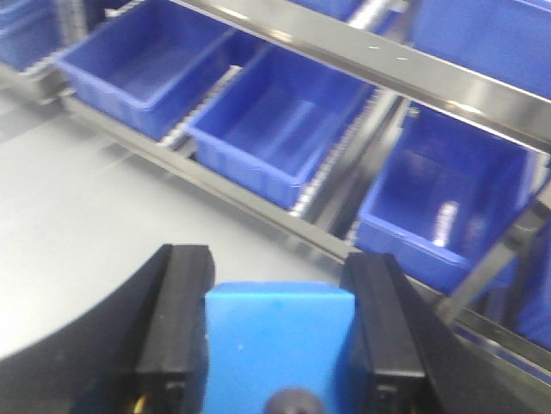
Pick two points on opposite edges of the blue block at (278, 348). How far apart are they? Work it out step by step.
True size ≈ 3.1 cm
Edge pixels: (208, 346), (341, 350)
Size in pixels = √((341 - 208)² + (350 - 346)²) = 133 px
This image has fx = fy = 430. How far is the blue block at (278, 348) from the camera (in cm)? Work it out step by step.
Distance from the camera = focal length · true size / size in pixels = 430 · 3.1 / 133 = 10.0 cm
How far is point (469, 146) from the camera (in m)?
1.28
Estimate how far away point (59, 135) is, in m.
1.47
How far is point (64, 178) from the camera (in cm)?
134.6
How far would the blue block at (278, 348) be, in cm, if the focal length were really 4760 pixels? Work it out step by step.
Distance from the camera = focal length · true size / size in pixels = 4760 · 3.1 / 133 = 110.9 cm
